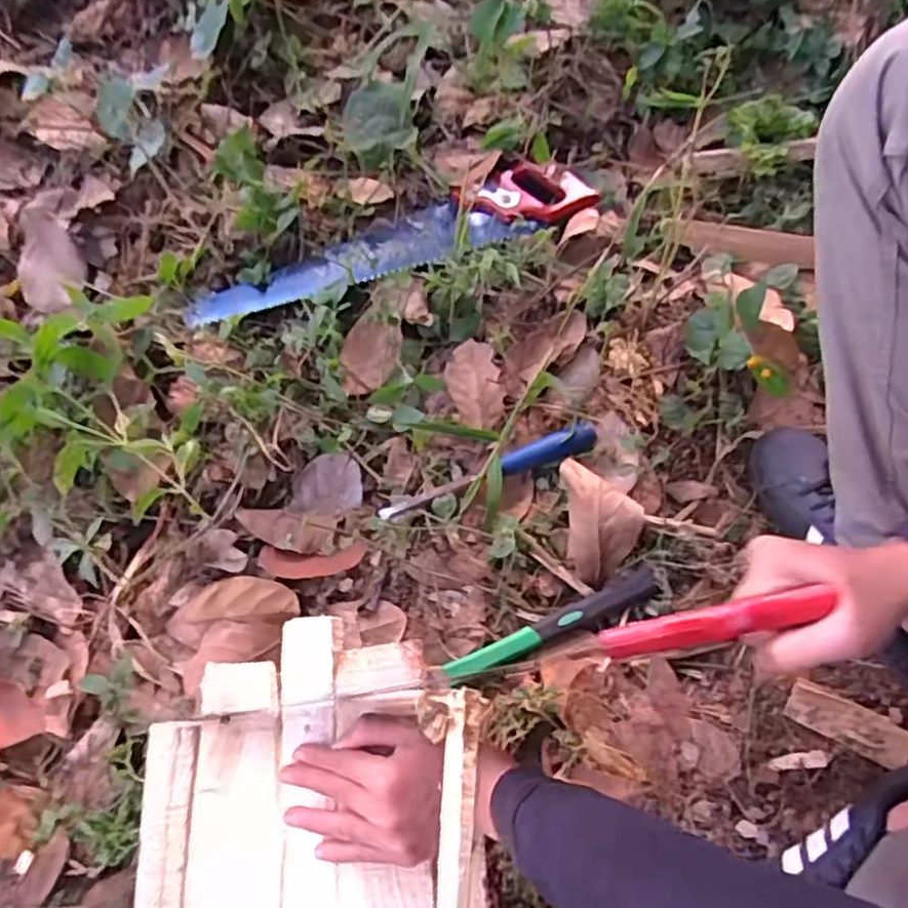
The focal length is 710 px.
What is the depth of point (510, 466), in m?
0.691
